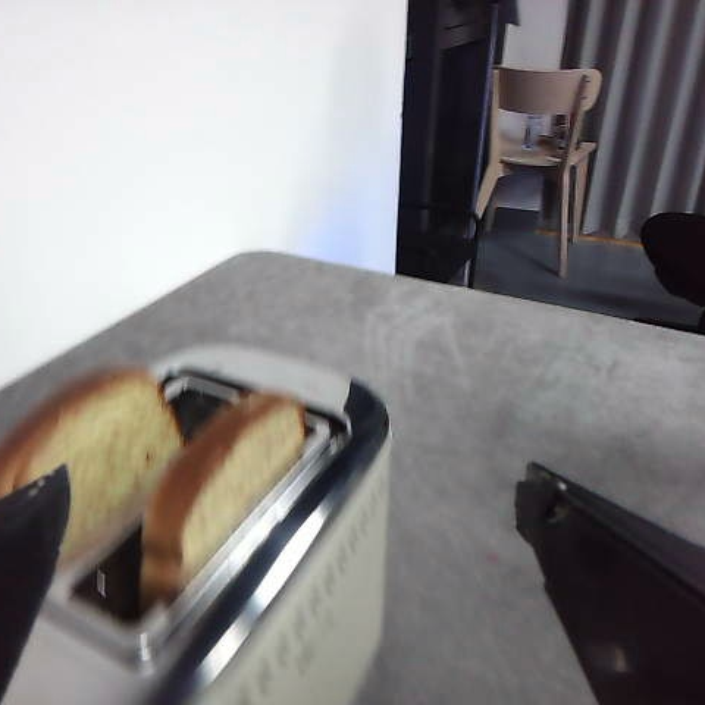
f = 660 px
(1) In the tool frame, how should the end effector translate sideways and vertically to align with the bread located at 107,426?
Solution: 8.8 centimeters left; 7.0 centimeters down
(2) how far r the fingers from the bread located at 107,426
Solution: 20.0 centimeters
